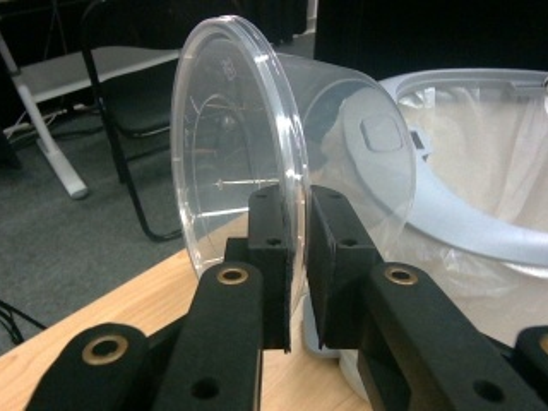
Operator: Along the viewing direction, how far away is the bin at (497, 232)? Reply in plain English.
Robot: Around 0.172 m.
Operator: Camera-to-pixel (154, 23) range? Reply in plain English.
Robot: It's roughly 0.854 m from the lens.
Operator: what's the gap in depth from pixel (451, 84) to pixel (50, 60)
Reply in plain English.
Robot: My estimate is 1.122 m.
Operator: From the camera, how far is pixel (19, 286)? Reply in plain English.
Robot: Approximately 1.112 m.
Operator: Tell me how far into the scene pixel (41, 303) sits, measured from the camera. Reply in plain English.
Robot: 1.072 m.
